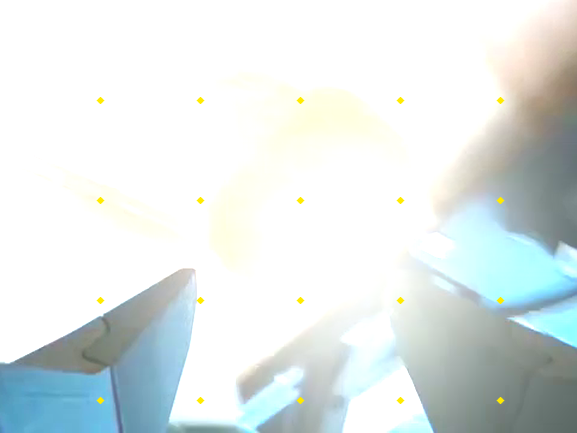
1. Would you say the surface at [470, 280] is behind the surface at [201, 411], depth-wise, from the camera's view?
yes
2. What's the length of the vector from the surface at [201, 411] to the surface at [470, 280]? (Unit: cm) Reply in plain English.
About 12.8 centimetres apart.
